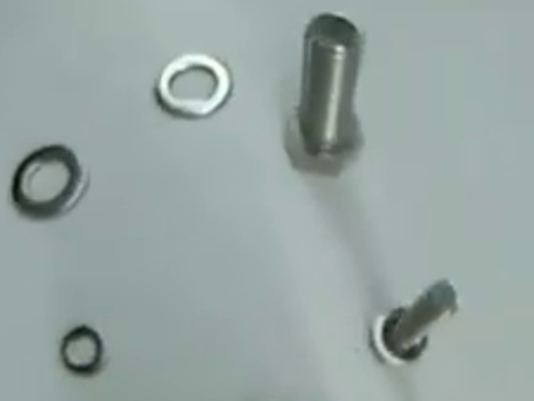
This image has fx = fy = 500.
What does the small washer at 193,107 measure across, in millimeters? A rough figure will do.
35 millimeters.

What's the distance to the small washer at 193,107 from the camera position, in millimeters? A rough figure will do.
222 millimeters.

